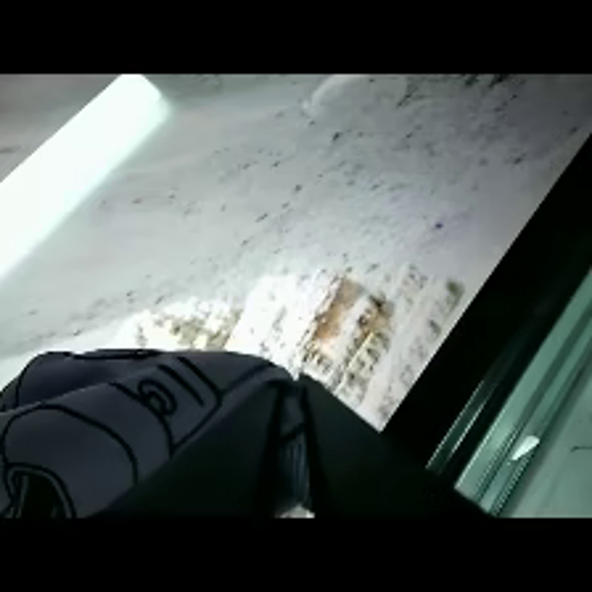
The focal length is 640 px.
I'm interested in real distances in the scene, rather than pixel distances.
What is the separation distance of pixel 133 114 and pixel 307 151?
4.67 inches

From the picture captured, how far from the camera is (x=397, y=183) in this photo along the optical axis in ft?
1.47

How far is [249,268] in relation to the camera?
0.41 m

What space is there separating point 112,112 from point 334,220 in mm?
162

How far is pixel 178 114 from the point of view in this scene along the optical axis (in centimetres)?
42.1

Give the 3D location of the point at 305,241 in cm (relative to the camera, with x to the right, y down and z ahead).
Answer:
(1.9, -4.3, 42.5)

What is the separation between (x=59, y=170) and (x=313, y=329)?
0.19m

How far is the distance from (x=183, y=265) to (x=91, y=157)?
0.298ft

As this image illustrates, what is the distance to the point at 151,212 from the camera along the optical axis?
0.41 metres

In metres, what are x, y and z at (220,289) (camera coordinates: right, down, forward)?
(-0.036, -0.011, 0.407)

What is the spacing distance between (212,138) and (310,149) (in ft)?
0.22

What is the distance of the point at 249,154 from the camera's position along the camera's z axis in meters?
0.43

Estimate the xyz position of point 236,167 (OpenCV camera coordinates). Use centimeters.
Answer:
(-2.6, -9.2, 42.4)

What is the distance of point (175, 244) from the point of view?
0.41m

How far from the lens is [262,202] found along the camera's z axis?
1.389 feet

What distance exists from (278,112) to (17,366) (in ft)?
0.78

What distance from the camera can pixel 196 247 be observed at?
40.9 centimetres

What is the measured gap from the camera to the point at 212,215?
41.5cm
